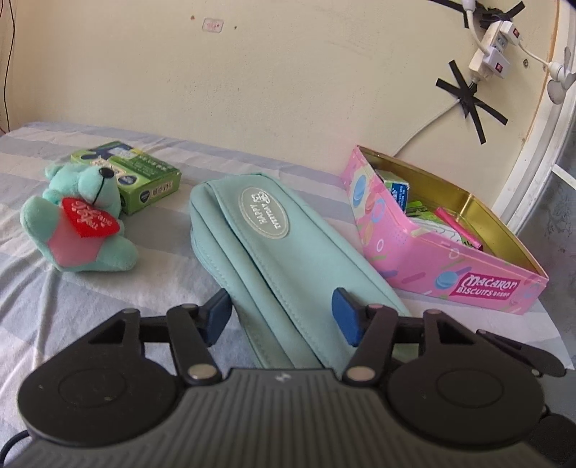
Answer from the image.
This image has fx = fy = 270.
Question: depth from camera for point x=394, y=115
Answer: 440 mm

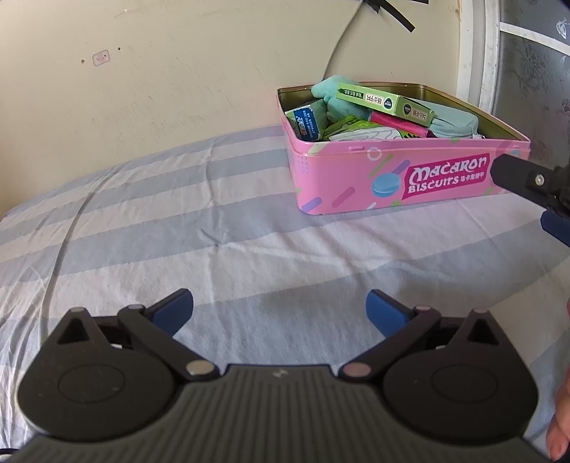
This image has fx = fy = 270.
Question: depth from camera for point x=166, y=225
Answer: 268 mm

